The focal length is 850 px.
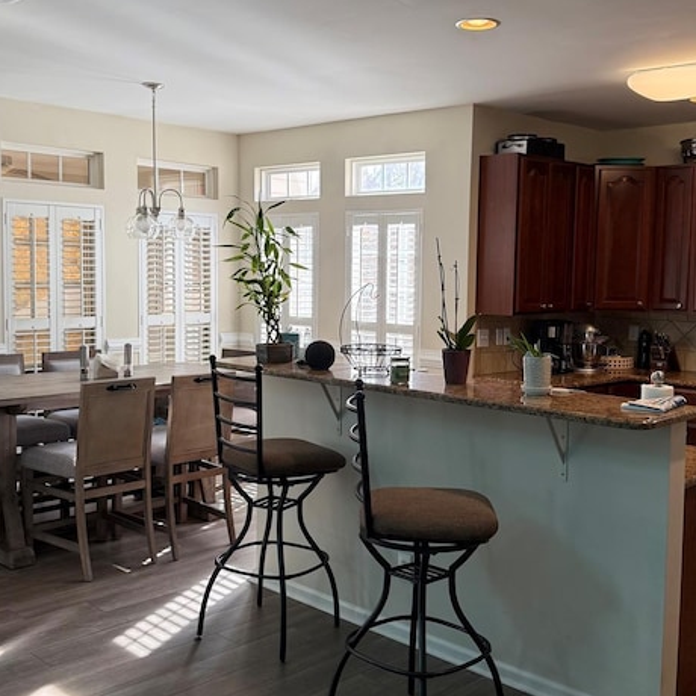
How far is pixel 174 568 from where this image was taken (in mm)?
4516

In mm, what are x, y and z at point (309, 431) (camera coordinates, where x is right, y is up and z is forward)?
(-182, -395, 4033)

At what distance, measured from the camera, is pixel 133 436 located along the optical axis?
4553 millimetres

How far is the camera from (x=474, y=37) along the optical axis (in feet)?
13.1

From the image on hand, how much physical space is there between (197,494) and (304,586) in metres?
1.74

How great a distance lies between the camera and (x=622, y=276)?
20.4 ft

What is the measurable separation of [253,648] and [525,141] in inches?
145

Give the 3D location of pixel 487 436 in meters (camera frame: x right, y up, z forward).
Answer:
(0.55, -0.34, 3.33)

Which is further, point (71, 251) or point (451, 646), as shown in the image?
point (71, 251)

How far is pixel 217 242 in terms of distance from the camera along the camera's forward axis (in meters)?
7.55

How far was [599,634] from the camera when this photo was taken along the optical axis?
3039 millimetres

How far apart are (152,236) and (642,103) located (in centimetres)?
336

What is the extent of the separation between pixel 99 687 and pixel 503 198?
3875 mm

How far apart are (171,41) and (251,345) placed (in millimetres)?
3768

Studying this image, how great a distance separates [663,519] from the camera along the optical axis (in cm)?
283

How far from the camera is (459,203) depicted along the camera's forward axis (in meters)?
5.82

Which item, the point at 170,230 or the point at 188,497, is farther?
the point at 170,230

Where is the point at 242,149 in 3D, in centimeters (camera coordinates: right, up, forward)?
(-93, 177, 757)

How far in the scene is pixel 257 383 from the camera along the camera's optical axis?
3355 millimetres

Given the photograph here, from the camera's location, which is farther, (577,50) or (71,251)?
(71,251)

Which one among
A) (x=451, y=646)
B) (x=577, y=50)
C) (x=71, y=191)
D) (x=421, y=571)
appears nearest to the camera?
(x=421, y=571)

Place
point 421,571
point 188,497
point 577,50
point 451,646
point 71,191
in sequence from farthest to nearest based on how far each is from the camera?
point 71,191 → point 188,497 → point 577,50 → point 451,646 → point 421,571

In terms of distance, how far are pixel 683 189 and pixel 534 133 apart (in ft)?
3.65
